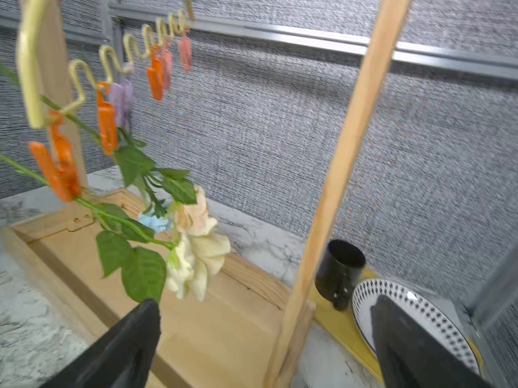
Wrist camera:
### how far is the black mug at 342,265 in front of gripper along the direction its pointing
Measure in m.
Approximately 0.247 m

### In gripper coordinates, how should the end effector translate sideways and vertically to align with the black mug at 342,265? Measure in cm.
14.6 cm to the right; 22.0 cm down

